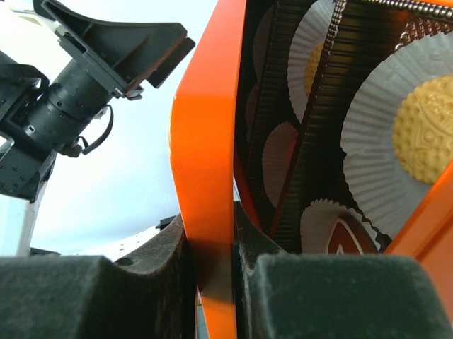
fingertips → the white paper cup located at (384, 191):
9 cm
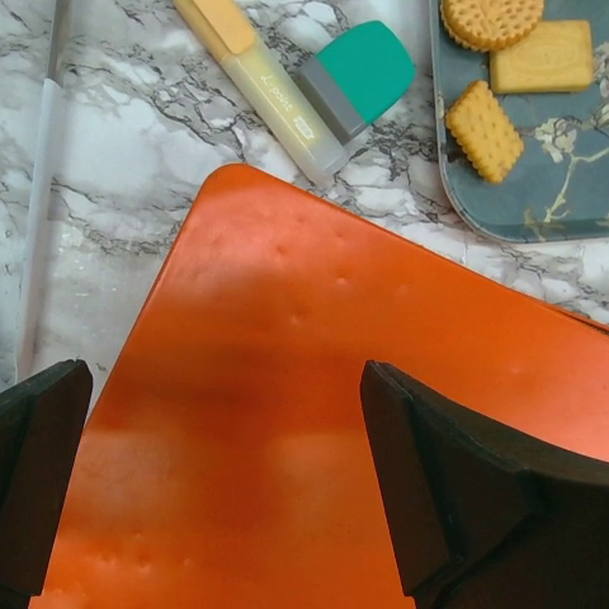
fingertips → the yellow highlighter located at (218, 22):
18 cm
